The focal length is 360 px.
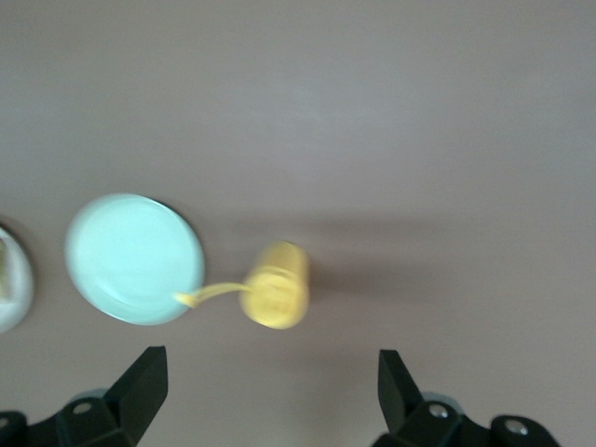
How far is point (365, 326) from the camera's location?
0.57m

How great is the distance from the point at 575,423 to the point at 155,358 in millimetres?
723

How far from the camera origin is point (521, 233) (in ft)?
1.73

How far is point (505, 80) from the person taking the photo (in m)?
0.49

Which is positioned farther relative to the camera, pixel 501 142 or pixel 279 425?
pixel 279 425

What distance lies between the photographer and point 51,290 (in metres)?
0.58

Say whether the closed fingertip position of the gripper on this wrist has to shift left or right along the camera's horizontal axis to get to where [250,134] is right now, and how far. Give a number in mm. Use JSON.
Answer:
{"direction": "left", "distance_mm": 62}

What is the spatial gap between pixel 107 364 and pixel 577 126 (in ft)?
2.66

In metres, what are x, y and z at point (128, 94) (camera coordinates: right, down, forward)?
(-0.251, -0.190, 0.520)

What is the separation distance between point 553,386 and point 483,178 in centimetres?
35.9

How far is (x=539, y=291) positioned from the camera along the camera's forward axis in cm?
54.3

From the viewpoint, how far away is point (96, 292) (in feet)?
1.84

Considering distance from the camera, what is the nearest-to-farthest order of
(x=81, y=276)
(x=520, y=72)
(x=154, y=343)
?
(x=520, y=72)
(x=81, y=276)
(x=154, y=343)

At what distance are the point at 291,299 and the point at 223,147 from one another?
0.26m

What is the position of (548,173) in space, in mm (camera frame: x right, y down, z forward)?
(355, -74, 509)

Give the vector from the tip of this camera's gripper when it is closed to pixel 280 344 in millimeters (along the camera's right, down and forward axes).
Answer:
(-21, 132, 417)

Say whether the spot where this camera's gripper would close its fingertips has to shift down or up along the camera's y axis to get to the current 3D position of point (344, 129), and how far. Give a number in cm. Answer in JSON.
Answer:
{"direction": "up", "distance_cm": 19.6}

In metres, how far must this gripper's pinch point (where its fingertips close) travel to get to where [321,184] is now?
0.39

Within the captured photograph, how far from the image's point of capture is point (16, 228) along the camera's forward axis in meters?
0.57

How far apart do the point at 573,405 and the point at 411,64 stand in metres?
0.59

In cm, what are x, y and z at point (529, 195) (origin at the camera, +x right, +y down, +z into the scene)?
(33.1, -4.4, 51.6)

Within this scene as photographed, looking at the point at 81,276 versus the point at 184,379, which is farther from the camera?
the point at 184,379

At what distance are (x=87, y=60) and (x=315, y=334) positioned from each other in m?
0.53

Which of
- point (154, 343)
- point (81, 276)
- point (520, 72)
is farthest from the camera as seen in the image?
point (154, 343)

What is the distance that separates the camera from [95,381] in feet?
2.00

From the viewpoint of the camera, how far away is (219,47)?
0.50 metres

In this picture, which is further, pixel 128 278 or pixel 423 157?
pixel 128 278
